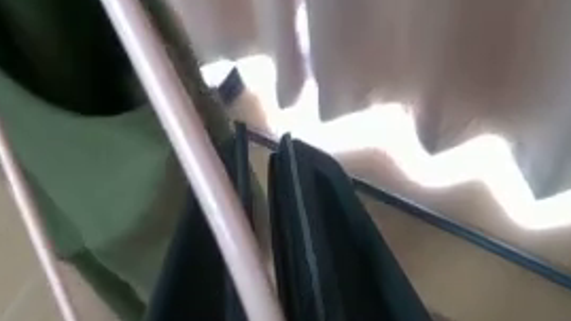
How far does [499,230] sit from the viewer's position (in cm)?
107.7

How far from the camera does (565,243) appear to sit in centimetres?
106.0

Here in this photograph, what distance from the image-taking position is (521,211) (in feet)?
3.57

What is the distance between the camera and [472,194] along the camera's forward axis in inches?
43.45
